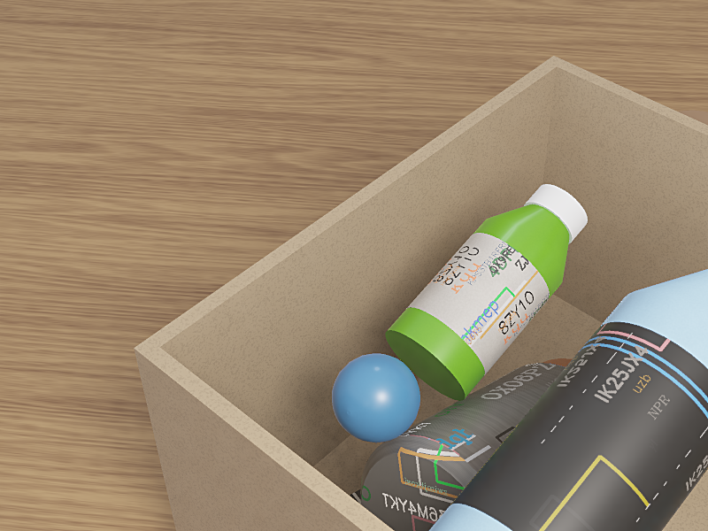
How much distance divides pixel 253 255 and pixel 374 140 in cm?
15.2

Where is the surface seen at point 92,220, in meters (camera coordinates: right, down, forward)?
(-0.186, -0.032, 0.799)

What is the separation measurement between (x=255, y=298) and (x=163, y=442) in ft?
0.259

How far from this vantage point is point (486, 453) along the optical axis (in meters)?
0.488

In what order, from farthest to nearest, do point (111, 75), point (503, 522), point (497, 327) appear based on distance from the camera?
point (111, 75) → point (497, 327) → point (503, 522)

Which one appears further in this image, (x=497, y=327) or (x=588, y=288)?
(x=588, y=288)

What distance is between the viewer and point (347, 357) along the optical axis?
1.988 ft

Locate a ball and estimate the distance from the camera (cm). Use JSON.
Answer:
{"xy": [375, 397], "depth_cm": 48.7}

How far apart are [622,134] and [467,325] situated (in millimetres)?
169

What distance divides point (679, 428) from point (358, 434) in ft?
0.459

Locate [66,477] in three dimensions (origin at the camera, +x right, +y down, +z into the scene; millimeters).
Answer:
(-163, 120, 639)

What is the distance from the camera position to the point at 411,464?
1.625 feet

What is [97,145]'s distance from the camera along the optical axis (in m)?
0.863

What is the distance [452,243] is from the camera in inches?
24.98

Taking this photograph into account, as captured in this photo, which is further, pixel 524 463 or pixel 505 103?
pixel 505 103

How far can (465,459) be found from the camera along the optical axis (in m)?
0.481

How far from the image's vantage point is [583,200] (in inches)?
26.25

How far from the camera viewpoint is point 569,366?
0.459 metres
